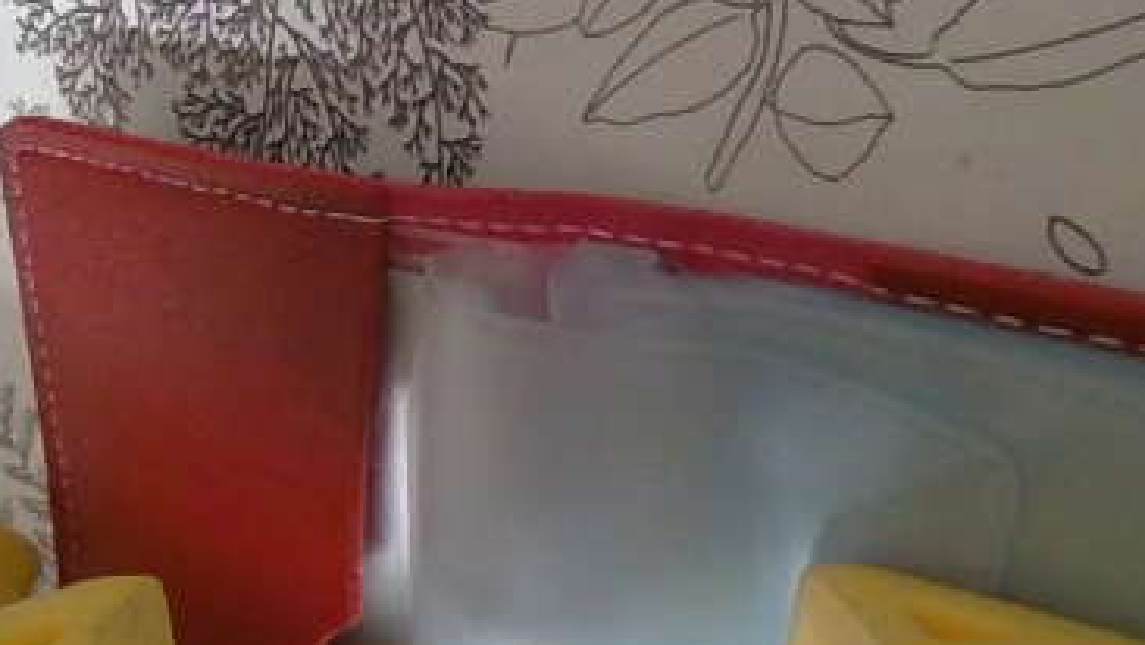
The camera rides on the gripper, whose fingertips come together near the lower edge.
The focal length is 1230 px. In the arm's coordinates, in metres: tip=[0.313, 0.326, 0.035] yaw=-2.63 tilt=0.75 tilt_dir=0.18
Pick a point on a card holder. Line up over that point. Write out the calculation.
Card holder: at (198, 355)
Where the gripper would land: (602, 547)
Gap right in the image ≈ -0.050 m
Gap up in the image ≈ 0.006 m
Image right, in the arm's axes = (cos(yaw), sin(yaw)) = (cos(-2.63), sin(-2.63)) = (-0.872, -0.490)
Image up, in the arm's axes = (-sin(yaw), cos(yaw)) = (0.490, -0.872)
Move = gap right · image right + gap up · image up = -0.050 · (-0.872, -0.490) + 0.006 · (0.490, -0.872) = (0.047, 0.019) m
New position = tip + move = (0.313, 0.326) + (0.047, 0.019) = (0.360, 0.345) m
Distance to move = √(0.047² + 0.019²) = 0.051 m
Already lined up (within 0.02 m)? 0.051 ≥ 0.02, so no
